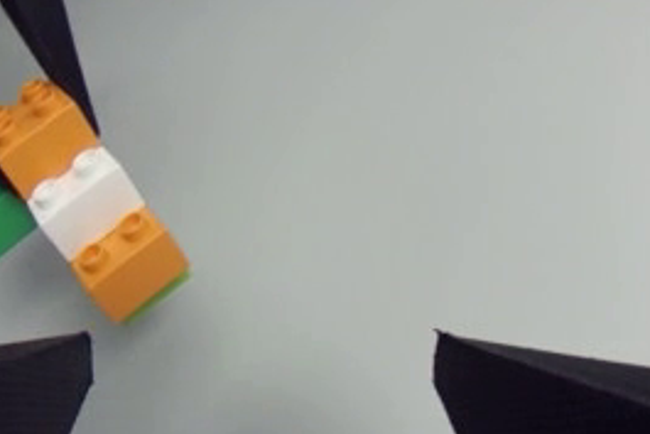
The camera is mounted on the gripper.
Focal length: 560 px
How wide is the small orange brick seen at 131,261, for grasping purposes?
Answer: 3.0 centimeters
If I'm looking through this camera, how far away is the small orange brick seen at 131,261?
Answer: 16.6 centimeters
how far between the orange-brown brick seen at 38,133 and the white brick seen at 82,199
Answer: 2.5 centimeters
